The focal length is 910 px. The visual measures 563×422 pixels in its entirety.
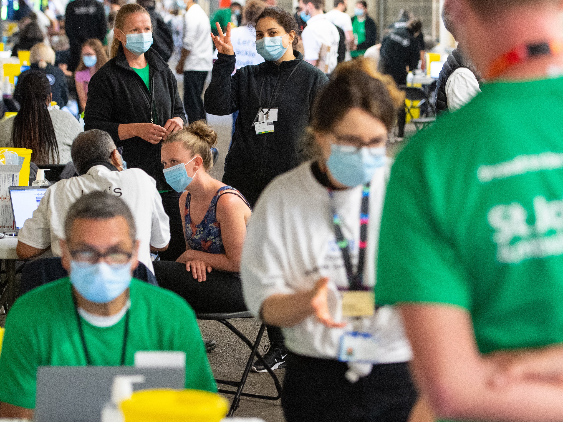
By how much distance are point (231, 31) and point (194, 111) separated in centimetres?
136

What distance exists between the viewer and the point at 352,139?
79.0 inches

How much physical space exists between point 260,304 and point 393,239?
95cm

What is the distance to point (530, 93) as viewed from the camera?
3.40ft

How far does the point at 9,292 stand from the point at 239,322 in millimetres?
1379

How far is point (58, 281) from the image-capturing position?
2226mm

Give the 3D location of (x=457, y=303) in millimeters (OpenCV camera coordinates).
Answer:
(199, 105, 1025)

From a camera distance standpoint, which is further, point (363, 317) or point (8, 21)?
point (8, 21)

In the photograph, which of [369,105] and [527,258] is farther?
[369,105]

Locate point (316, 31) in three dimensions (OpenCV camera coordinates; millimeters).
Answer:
(368, -1859, 9384)

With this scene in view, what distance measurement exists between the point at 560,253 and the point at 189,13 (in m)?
9.27

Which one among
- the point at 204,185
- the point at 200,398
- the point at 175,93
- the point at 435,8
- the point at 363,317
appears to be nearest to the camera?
the point at 200,398

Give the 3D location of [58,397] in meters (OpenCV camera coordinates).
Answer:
(-0.47, 0.39, 1.93)

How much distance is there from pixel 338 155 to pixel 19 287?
2472 millimetres

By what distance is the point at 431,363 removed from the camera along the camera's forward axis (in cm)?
102

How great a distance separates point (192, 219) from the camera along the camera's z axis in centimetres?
370

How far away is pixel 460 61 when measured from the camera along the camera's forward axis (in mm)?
4473

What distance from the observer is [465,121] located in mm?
1038

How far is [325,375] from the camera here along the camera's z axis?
6.55 ft

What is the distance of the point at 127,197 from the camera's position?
12.1 feet

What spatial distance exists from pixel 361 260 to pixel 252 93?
2463mm

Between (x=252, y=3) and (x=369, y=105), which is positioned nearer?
(x=369, y=105)

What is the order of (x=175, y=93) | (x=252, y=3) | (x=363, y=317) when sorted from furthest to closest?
1. (x=252, y=3)
2. (x=175, y=93)
3. (x=363, y=317)
